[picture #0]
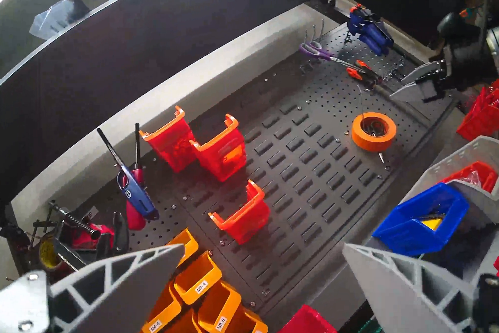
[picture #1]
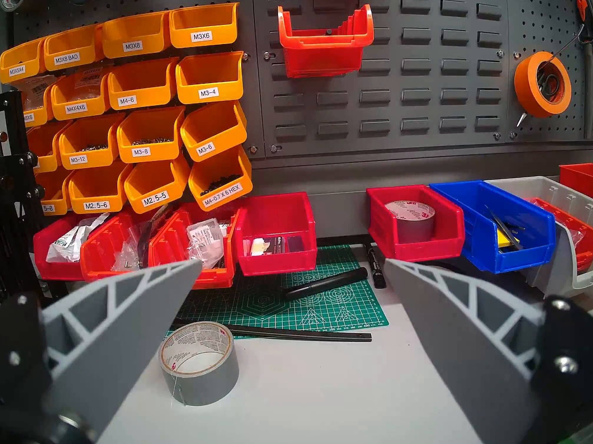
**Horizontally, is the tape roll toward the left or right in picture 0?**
Right

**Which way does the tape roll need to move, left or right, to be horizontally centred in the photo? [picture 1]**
Right

